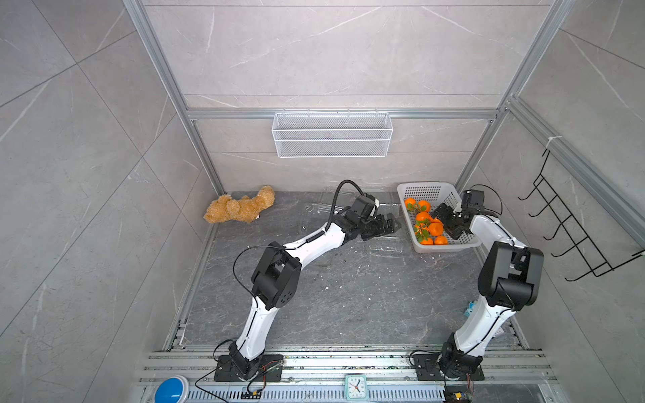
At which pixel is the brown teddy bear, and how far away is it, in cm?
(226, 207), 98.8 cm
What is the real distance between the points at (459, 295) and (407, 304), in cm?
19.9
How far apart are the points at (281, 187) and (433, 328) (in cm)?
89.9
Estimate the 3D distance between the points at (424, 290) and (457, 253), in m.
0.24
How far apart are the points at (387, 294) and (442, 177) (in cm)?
66.0
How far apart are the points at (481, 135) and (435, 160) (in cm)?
19.7
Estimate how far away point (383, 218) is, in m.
0.80
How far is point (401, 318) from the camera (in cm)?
85.1
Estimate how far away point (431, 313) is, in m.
0.86
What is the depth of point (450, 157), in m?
1.11
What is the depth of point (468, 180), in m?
1.18
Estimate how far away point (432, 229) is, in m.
1.00
